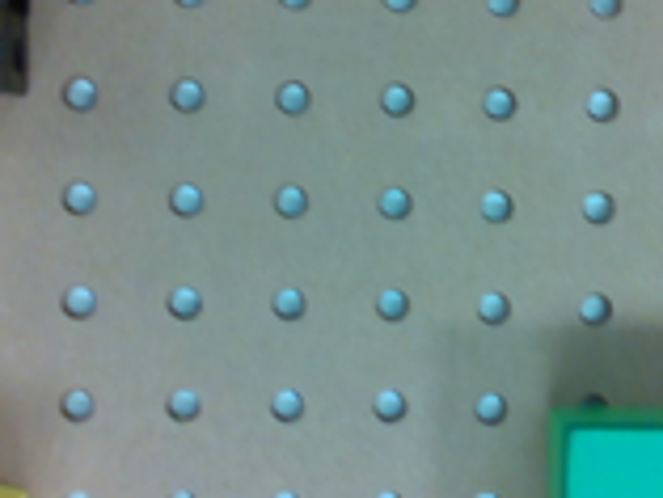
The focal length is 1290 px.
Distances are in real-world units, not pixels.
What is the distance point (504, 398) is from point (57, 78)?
0.422ft

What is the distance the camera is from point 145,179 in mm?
304

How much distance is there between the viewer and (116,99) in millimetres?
303

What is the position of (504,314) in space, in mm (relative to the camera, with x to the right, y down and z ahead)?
(41, 16, 306)

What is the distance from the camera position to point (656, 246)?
0.304 m

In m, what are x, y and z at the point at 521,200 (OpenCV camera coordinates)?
(0.045, -0.011, 0.303)

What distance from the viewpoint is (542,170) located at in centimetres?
30.3

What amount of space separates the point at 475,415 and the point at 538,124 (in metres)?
0.071

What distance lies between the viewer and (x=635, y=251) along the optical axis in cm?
30.4

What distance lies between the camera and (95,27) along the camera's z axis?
0.991 feet

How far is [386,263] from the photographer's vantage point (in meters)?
0.305

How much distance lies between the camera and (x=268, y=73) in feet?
0.991

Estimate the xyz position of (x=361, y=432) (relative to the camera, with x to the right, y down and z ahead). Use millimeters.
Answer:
(7, 44, 308)

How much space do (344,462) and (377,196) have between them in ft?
0.209

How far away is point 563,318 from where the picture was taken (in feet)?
1.001

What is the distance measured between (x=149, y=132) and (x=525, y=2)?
93 millimetres

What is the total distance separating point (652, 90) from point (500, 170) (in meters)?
0.041

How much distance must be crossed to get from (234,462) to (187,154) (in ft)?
0.241
